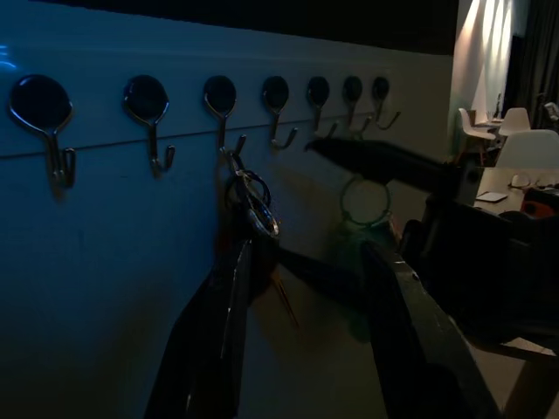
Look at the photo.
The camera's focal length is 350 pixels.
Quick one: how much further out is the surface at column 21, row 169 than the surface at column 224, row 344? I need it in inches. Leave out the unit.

2.6

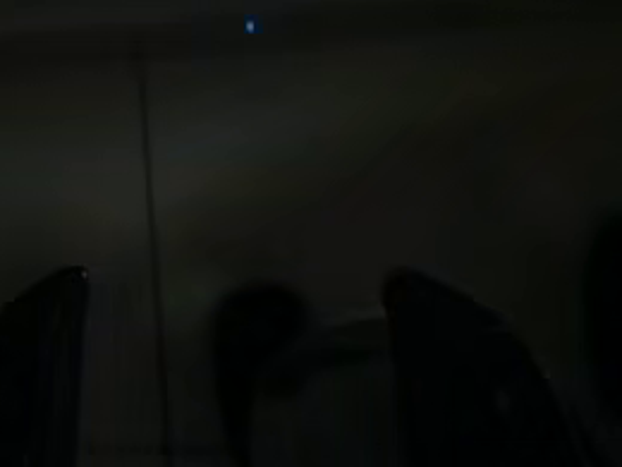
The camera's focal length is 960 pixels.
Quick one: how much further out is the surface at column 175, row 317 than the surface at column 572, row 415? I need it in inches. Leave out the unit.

21.2

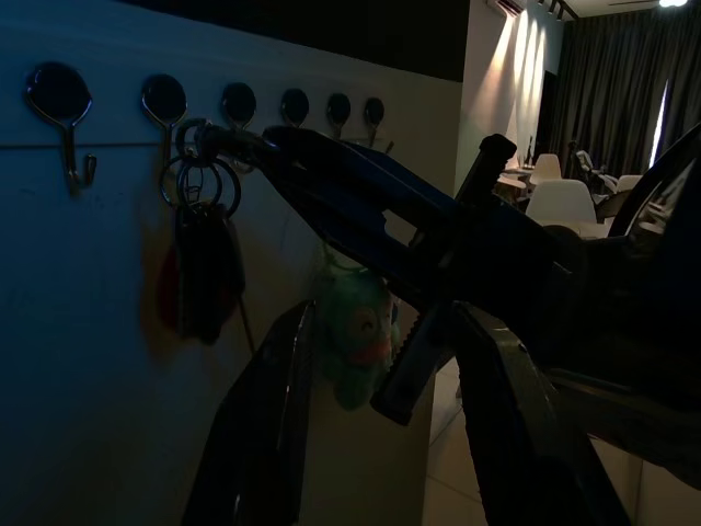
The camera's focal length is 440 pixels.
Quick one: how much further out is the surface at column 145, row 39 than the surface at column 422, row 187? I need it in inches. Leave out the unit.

1.6

